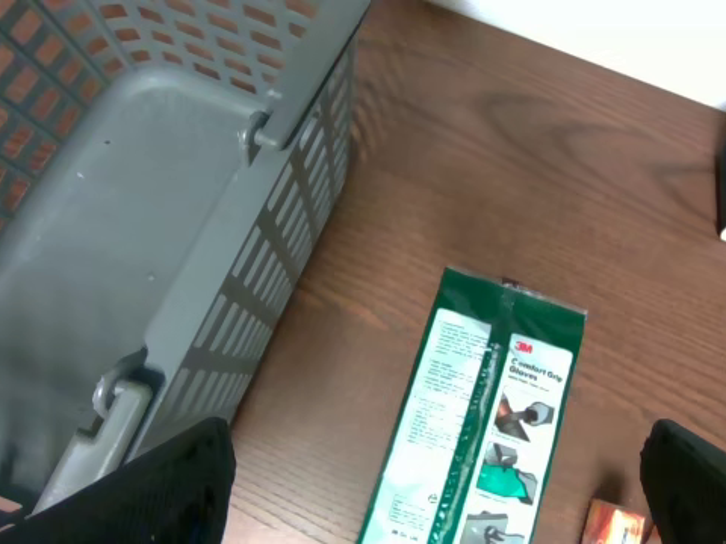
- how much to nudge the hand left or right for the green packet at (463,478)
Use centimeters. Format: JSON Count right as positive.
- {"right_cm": 2.4}
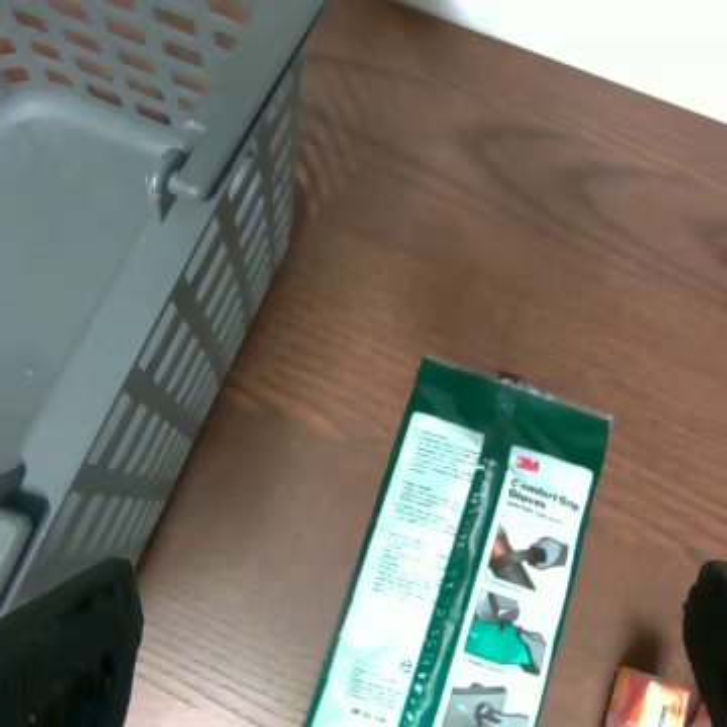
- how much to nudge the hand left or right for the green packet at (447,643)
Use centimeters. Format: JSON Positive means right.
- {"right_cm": 2.4}
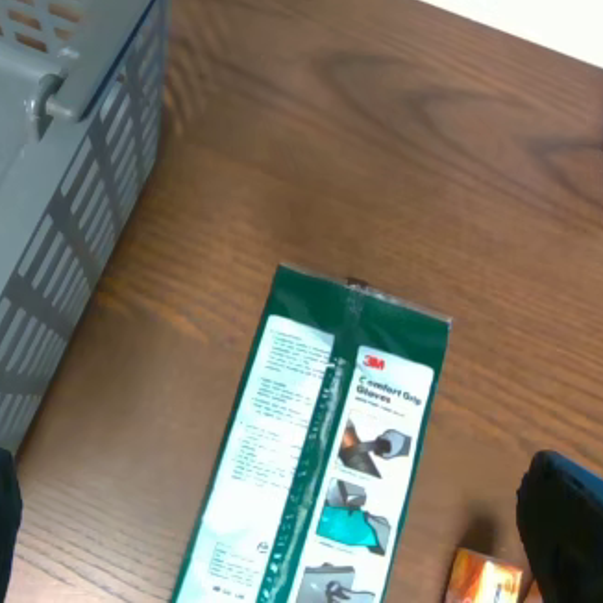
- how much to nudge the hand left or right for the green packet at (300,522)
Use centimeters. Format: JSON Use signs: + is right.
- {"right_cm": 2.4}
